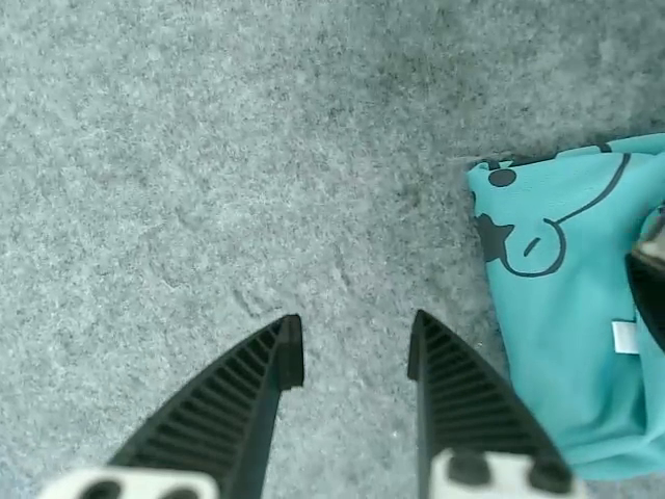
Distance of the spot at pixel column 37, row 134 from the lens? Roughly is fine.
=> 0.22m
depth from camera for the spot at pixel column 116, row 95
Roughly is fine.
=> 0.22m
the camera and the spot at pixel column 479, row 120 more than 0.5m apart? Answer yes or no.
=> no
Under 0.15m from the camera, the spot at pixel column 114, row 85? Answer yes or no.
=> no
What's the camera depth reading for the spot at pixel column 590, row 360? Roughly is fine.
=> 0.20m
